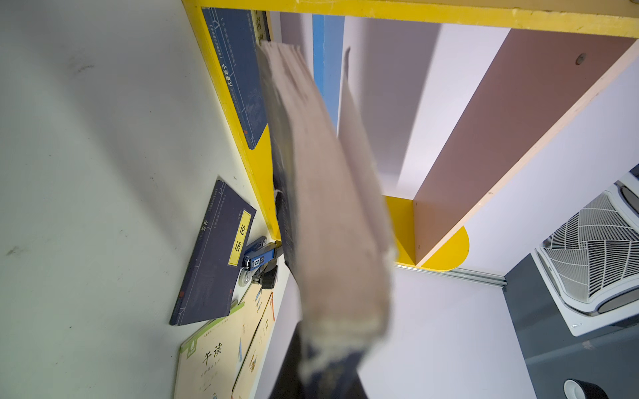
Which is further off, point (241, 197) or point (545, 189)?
Point (545, 189)
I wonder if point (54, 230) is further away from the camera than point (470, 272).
No
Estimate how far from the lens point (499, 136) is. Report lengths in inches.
12.8 in
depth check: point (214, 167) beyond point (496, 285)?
No
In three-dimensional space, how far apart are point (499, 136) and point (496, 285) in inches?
35.5 in
